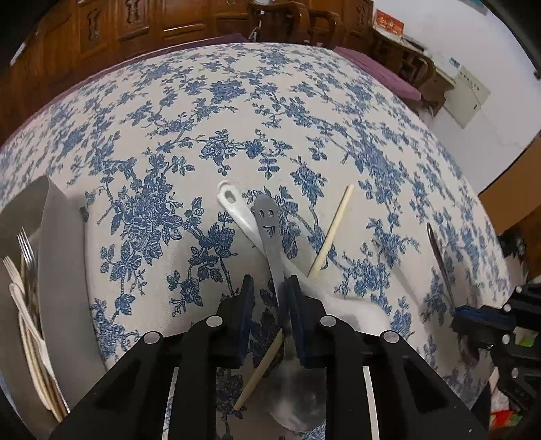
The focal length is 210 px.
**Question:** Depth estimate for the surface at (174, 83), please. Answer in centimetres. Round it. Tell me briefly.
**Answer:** It's about 23 centimeters away.

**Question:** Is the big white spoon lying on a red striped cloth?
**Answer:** No, the cloth under it is white with a blue floral pattern.

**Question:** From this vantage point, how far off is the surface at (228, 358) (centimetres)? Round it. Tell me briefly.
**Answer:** 7 centimeters from the camera.

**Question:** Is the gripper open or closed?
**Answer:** The gripper looks nearly closed, with its fingers close together around a spoon handle.

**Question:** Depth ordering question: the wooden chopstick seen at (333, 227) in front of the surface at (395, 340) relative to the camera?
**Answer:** No

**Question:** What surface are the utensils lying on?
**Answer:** A table with a blue-and-white floral cloth

